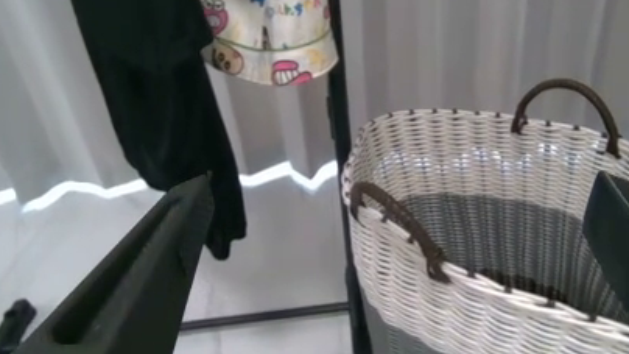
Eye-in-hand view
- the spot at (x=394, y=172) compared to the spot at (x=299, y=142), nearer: the spot at (x=394, y=172)
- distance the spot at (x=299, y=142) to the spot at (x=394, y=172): 0.58 m
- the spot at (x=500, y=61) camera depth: 1.27 m
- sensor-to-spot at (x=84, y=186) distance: 1.43 m
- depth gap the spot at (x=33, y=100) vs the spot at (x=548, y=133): 0.65 m
